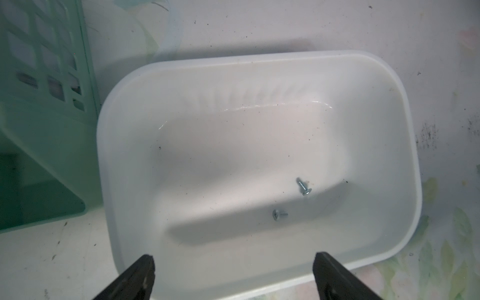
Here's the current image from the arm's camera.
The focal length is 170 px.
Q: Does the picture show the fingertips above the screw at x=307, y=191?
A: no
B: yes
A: A
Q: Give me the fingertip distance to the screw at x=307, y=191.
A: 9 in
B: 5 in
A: B
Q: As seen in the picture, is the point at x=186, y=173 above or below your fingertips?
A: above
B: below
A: A
